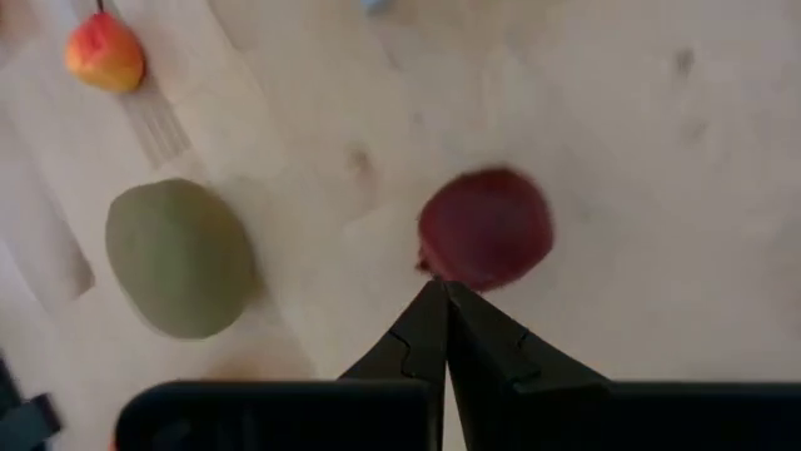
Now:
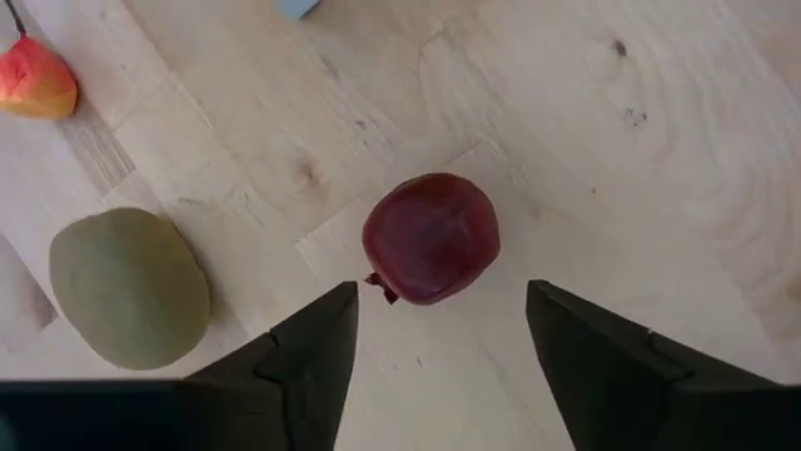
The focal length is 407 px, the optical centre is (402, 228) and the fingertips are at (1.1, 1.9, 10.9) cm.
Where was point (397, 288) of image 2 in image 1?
[452, 275]
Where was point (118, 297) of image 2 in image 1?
[171, 263]
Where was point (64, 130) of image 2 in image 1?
[126, 104]
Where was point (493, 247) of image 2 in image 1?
[547, 240]
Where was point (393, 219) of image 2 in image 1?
[453, 206]
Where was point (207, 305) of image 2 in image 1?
[249, 279]
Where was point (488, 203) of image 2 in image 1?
[543, 200]
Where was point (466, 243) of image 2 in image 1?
[524, 234]
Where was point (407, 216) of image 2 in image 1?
[467, 203]
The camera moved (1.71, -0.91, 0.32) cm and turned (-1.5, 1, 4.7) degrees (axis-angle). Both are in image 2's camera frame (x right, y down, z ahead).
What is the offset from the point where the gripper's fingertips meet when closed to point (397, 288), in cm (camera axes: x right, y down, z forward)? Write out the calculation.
In image 1: (452, 275)
Lens distortion: small
Corrected for the turn = (452, 275) rotated by (1.5, -1, -4.7) degrees = (448, 260)
Shift in x = 448 − 397 = 51 px
Pixels from centre = 448 − 402 = 46 px
Depth = (focal length × move right − pixels from centre × move ahead) / shift = (407 × 1.71 − 46 × 0.32) / 51 = (695.97 − 14.72) / 51 = 681.25 / 51 = 13.4 cm
Right of the camera = (x − centre x) × depth / focal length = (397 − 402) × 13.4 / 407 = -0.2 cm
Down from the camera = (y − centre y) × depth / focal length = (288 − 228) × 13.4 / 407 = 2.0 cm
Offset = (right, down, depth) − fingertips = (-0.2, 2.0, 13.4) − (1.1, 1.9, 10.9) = (-1.3, 0.1, 2.5) cm
Between the fingers? no
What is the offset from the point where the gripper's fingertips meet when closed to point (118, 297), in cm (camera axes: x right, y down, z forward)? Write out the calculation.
In image 1: (171, 263)
Lens distortion: small
Corrected for the turn = (171, 263) rotated by (1.5, -1, -4.7) degrees = (165, 272)
Shift in x = 165 − 118 = 47 px
Pixels from centre = 165 − 402 = -237 px
Depth = (focal length × move right − pixels from centre × move ahead) / shift = (407 × 1.71 − (-237) × 0.32) / 47 = (695.97 − (-75.84)) / 47 = 771.81 / 47 = 16.4 cm
Right of the camera ≈ -11.6 cm
Down from the camera ≈ 2.8 cm
Offset = (right, down, depth) − fingertips = (-11.6, 2.8, 16.4) − (1.1, 1.9, 10.9) = (-12.7, 0.9, 5.5) cm
Between the fingers? no
